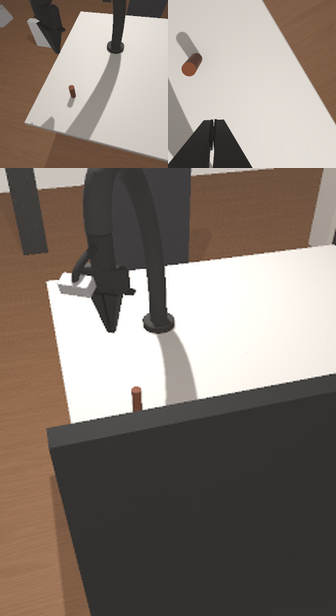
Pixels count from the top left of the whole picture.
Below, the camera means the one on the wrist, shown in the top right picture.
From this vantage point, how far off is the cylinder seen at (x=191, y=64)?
0.272 m.
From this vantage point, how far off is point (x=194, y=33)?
0.320 m.
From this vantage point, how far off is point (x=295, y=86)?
0.376 m.
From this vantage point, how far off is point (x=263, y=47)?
0.343 m.
